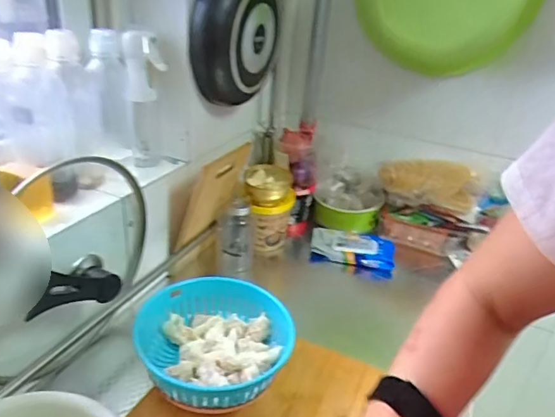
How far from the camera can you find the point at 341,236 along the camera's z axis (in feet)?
3.494

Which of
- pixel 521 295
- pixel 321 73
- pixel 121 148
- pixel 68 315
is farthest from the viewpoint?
pixel 321 73

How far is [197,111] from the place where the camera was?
0.847 meters

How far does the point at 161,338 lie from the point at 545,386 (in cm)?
58.7

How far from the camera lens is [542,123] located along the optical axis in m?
1.061

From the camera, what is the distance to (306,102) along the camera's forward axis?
1.200 m

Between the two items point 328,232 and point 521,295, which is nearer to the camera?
point 521,295

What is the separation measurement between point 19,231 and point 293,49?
2.193ft

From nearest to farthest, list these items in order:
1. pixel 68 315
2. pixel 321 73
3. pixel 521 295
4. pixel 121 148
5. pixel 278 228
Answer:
pixel 521 295 → pixel 68 315 → pixel 121 148 → pixel 278 228 → pixel 321 73

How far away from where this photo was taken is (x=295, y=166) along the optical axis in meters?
1.024

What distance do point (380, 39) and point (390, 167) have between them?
11.70 inches

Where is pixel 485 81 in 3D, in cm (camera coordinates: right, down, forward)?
(44.6, -27.2, 100.1)

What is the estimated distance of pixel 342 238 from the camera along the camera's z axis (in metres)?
1.051

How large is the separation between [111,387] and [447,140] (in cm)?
85.0

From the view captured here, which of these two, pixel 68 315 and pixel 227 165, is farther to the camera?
pixel 227 165

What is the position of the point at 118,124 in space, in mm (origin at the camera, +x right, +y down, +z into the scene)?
(-261, -138, 756)

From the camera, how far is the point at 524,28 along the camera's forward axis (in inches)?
38.46

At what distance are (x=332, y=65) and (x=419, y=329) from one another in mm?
935

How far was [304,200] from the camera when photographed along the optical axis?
1.055 metres

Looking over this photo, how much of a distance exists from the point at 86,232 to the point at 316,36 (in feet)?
2.203

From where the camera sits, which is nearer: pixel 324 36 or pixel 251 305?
pixel 251 305

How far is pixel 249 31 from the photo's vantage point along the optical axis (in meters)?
0.784

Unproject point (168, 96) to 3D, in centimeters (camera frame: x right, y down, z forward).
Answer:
(-18.7, -19.2, 78.9)
